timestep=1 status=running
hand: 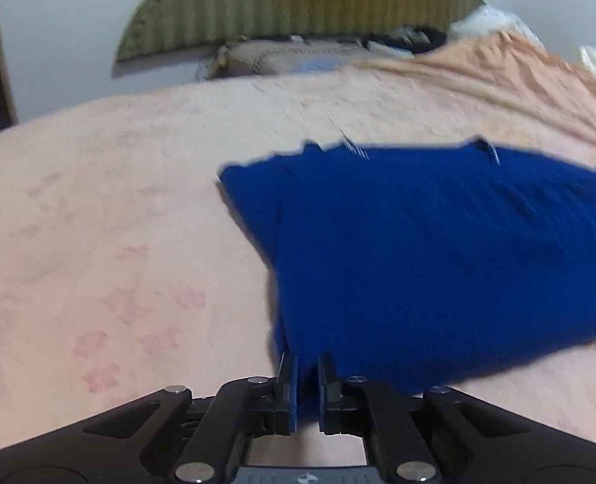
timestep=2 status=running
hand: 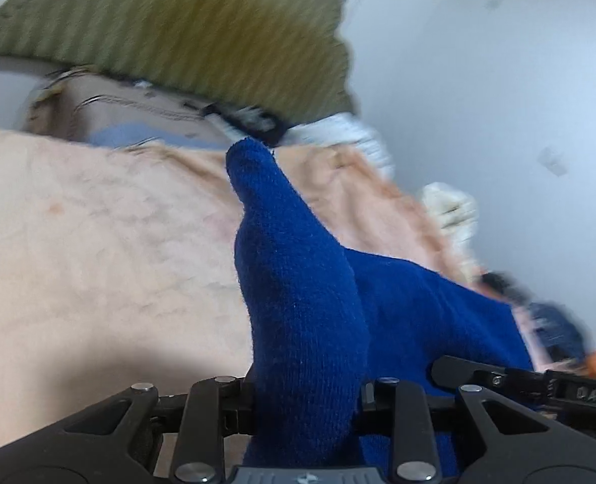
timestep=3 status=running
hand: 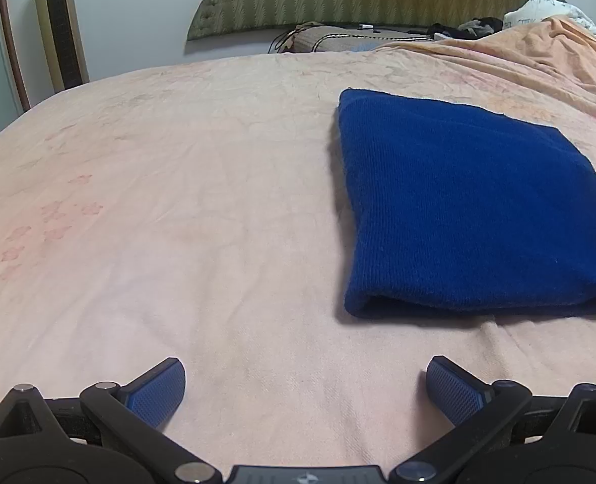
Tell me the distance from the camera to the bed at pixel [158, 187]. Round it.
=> 28 centimetres.
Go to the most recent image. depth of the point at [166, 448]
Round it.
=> 6 centimetres.
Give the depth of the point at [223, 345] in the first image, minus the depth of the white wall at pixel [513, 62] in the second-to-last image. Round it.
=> -163 centimetres.
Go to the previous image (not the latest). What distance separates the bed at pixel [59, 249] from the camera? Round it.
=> 32 centimetres.
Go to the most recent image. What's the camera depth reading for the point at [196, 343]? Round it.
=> 16 centimetres.
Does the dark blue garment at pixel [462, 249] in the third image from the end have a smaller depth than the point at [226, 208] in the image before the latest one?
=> Yes.
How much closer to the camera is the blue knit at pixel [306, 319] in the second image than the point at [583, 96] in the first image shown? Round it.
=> 54 centimetres.
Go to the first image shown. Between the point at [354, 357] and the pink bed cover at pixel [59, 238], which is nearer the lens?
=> The point at [354, 357].
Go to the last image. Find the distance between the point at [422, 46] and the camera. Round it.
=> 65 centimetres.
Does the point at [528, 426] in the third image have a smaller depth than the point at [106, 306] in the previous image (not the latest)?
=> Yes.
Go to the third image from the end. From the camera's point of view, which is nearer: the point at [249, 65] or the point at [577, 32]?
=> The point at [249, 65].
